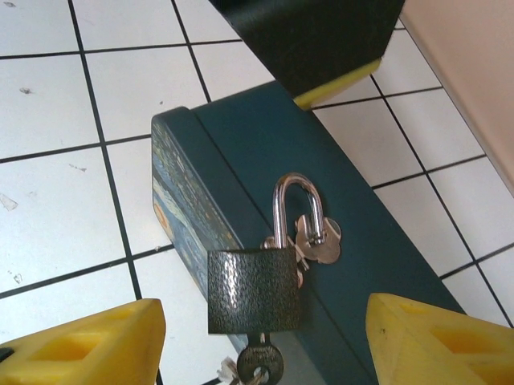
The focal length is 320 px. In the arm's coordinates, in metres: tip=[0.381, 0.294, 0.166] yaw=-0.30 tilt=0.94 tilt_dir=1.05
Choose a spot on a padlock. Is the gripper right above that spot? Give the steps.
Padlock: at (255, 301)
Going straight down, the gripper lands at: (252, 316)
Error right in the picture ≈ 0.001 m
Error up in the picture ≈ 0.004 m
Picture right, in the arm's axes = (cos(yaw), sin(yaw)) = (cos(-0.30), sin(-0.30)) = (0.955, -0.296)
Picture up, in the arm's axes = (-sin(yaw), cos(yaw)) = (0.296, 0.955)
Move = error right * picture right + error up * picture up = 0.001 * (0.955, -0.296) + 0.004 * (0.296, 0.955) = (0.002, 0.004) m
Goal = tip + move = (0.381, 0.294) + (0.002, 0.004) = (0.383, 0.298) m
Distance to move = sqrt(0.002^2 + 0.004^2) = 0.004 m
Lined up (within 0.02 m)? 0.004 < 0.02, so yes
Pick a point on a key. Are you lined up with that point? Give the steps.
Key: at (259, 369)
Going straight down, the gripper lands at: (252, 316)
Error right in the picture ≈ 0.005 m
Error up in the picture ≈ -0.016 m
Picture right, in the arm's axes = (cos(yaw), sin(yaw)) = (cos(-0.30), sin(-0.30)) = (0.955, -0.296)
Picture up, in the arm's axes = (-sin(yaw), cos(yaw)) = (0.296, 0.955)
Move = error right * picture right + error up * picture up = 0.005 * (0.955, -0.296) + (-0.016) * (0.296, 0.955) = (0.000, -0.017) m
Goal = tip + move = (0.381, 0.294) + (0.000, -0.017) = (0.381, 0.277) m
Distance to move = sqrt(0.000^2 + (-0.017)^2) = 0.017 m
Lined up (within 0.02 m)? 0.017 < 0.02, so yes
